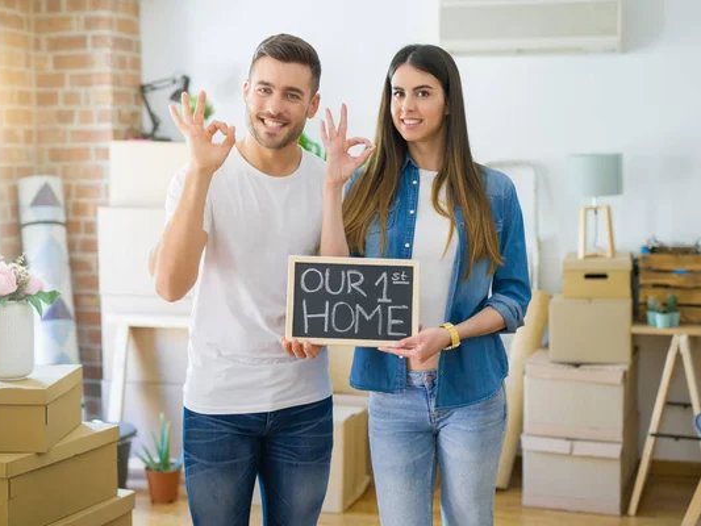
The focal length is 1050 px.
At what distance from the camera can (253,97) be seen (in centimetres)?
218

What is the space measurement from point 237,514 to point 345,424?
194 cm

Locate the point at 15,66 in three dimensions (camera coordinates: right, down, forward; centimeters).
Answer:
(-150, -88, 471)

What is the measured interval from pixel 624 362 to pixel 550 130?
111 centimetres

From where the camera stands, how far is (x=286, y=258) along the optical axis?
221 centimetres

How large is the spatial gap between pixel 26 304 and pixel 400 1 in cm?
251

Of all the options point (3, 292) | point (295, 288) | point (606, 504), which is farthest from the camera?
point (606, 504)

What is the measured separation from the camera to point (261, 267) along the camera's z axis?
219cm

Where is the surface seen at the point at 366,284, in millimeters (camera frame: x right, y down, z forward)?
(33, 45, 2201)

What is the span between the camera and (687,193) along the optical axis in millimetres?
4551

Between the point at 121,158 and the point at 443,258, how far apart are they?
263 cm

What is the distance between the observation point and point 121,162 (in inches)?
179

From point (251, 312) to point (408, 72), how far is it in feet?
1.98

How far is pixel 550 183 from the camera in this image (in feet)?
15.5

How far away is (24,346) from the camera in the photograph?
2.91 m

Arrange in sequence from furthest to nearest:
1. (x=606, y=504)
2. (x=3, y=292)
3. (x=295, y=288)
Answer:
(x=606, y=504)
(x=3, y=292)
(x=295, y=288)

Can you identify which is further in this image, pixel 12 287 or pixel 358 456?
pixel 358 456

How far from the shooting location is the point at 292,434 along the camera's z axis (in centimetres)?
223

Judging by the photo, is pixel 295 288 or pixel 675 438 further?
pixel 675 438

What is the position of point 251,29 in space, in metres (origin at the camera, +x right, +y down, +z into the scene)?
(-0.46, -1.10, 4.96)

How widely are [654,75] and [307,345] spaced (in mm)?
2963

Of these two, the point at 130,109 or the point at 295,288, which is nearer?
the point at 295,288

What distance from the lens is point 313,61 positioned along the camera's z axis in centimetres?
223
